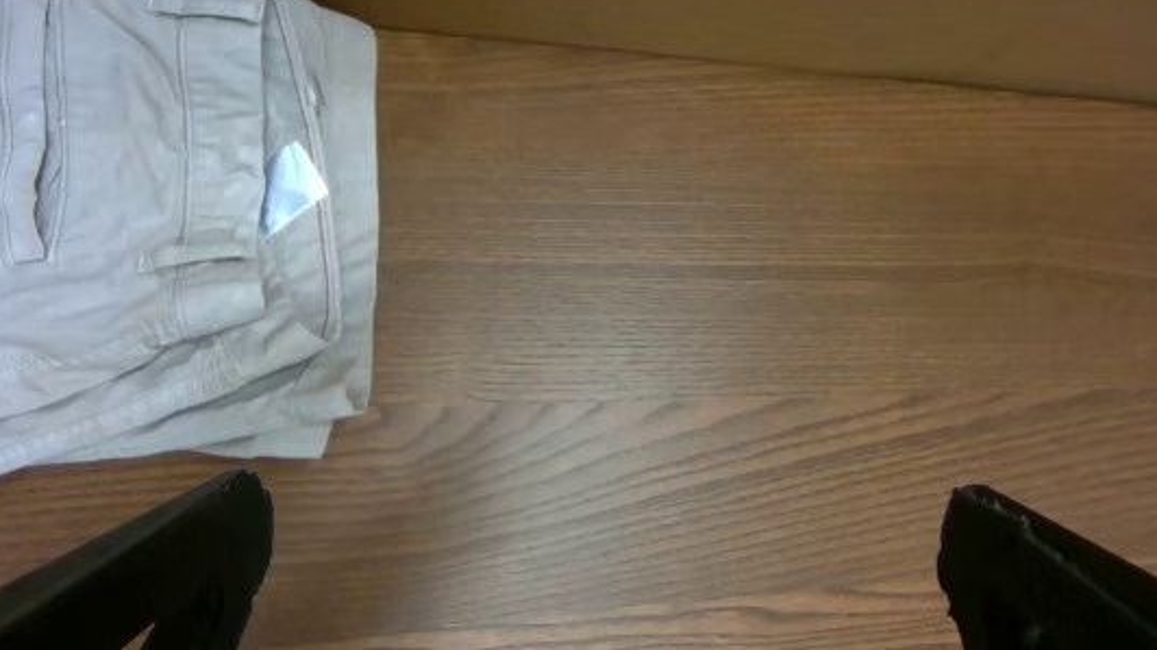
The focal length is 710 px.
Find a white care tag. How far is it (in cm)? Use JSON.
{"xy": [294, 192], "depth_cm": 39.1}
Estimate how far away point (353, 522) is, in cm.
39.3
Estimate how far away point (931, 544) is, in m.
0.471
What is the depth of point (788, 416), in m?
0.473
